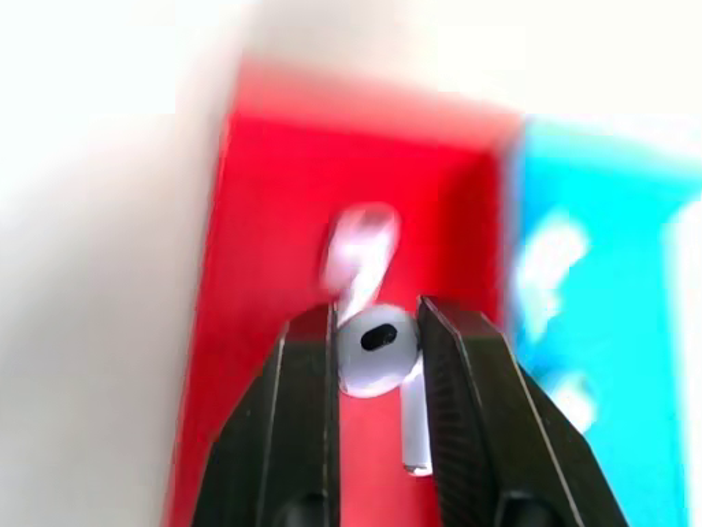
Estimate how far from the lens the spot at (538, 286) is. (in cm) About 19.0 centimeters from the camera.
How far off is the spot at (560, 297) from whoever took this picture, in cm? Estimated at 19.1 centimeters.
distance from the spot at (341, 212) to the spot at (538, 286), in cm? Best guess: 7.4 centimeters.
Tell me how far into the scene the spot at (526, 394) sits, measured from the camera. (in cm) Around 6.7 centimeters.
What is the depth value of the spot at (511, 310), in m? It's roughly 0.186 meters from the lens.
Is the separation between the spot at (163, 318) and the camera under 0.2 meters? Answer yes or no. Yes.
